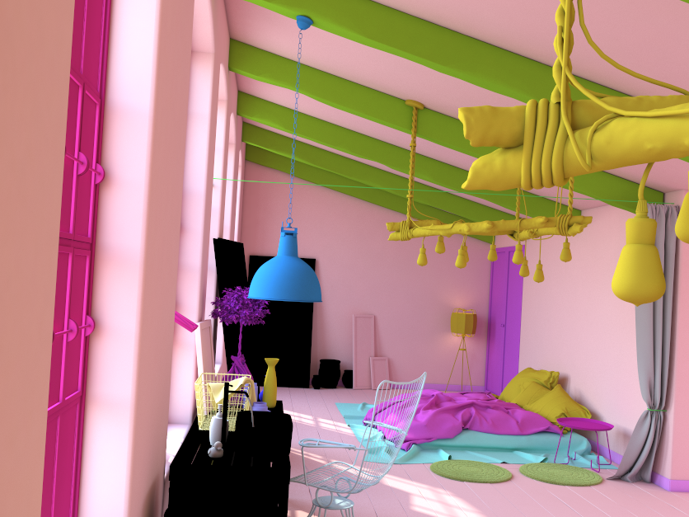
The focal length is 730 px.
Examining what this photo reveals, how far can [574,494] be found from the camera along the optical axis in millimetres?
6776

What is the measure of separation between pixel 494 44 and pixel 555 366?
593cm

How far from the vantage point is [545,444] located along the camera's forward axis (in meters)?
8.43

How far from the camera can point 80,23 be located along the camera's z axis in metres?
2.58

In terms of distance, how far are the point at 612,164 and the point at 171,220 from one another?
259cm

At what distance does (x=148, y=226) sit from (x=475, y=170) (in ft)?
5.54

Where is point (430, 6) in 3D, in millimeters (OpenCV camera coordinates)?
(581, -1702, 4954)

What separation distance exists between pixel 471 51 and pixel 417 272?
26.1 ft

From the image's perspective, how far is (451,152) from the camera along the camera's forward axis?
28.4 ft

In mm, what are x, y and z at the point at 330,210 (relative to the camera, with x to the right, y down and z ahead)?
(-240, -840, 12861)

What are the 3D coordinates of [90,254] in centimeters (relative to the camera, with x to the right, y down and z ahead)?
(-100, -2, 286)

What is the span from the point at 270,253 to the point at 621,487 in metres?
7.26

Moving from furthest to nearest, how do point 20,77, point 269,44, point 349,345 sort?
point 349,345 > point 269,44 > point 20,77

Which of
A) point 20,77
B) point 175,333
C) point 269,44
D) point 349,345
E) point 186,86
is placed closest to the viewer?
point 20,77

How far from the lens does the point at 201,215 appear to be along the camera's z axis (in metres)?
5.52

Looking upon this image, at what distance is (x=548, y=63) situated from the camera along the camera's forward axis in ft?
17.3

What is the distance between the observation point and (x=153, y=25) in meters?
2.96

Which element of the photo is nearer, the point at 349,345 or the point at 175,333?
the point at 175,333

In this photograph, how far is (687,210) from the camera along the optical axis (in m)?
1.60

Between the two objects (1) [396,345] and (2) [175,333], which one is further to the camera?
(1) [396,345]

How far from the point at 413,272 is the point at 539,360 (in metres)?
3.13

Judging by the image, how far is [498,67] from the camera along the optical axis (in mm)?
5250

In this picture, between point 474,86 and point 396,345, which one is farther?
point 396,345
